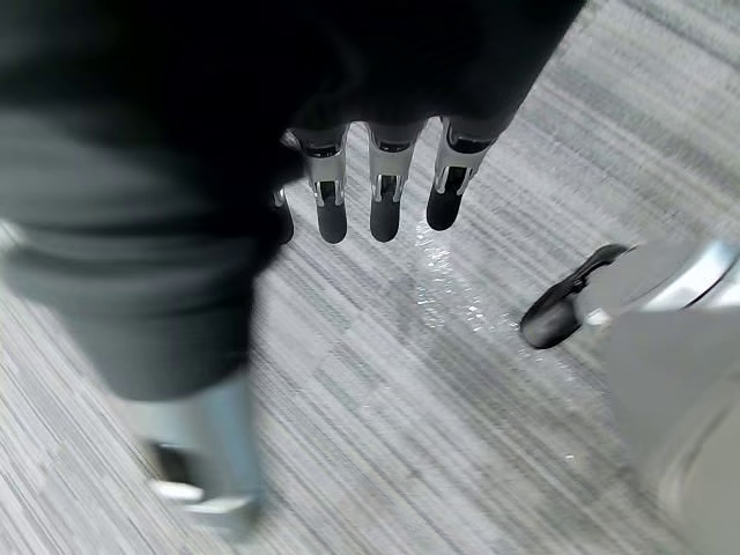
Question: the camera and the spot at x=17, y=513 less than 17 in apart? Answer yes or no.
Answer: no

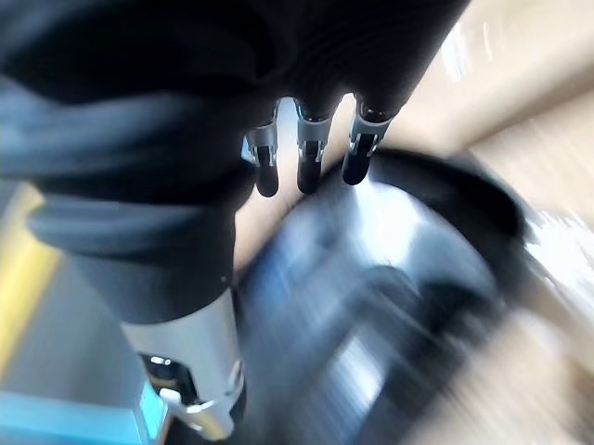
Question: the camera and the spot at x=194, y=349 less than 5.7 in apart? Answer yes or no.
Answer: yes

